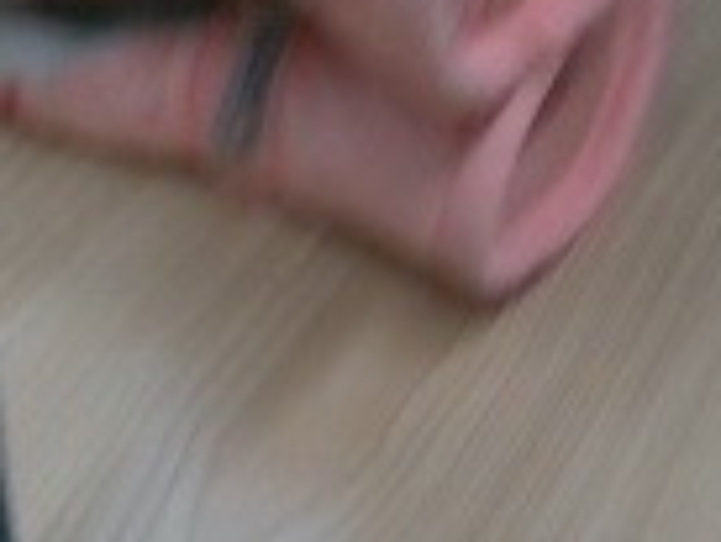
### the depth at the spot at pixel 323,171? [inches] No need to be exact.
Its depth is about 8in.

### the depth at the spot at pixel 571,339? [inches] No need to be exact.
Its depth is about 7in.

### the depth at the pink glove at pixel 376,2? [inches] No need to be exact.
Its depth is about 6in.

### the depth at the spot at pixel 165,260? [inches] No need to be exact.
Its depth is about 8in.

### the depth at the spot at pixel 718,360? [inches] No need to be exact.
Its depth is about 7in.

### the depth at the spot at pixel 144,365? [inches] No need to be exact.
Its depth is about 7in.

